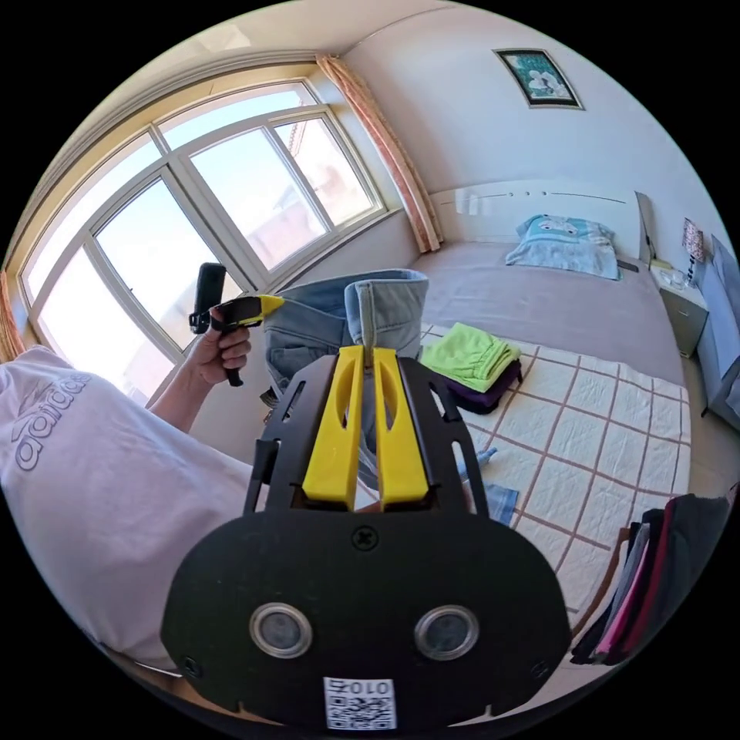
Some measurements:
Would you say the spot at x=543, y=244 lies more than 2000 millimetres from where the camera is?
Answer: Nope.
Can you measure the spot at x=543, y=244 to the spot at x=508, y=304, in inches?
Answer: About 27.7 inches.
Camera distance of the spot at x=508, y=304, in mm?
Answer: About 1060 millimetres.
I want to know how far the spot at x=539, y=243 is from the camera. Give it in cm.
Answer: About 109.9 centimetres.
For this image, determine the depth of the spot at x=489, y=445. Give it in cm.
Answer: About 62.5 centimetres.
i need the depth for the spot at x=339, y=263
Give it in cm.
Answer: About 150.6 centimetres.
